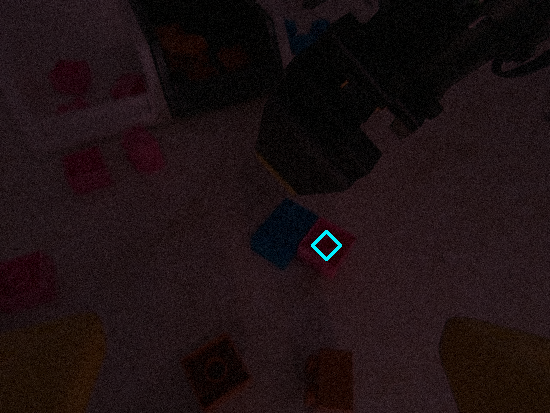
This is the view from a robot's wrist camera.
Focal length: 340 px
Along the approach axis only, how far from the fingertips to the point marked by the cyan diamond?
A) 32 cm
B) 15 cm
B)
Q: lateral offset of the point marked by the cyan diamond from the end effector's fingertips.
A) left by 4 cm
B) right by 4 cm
B)
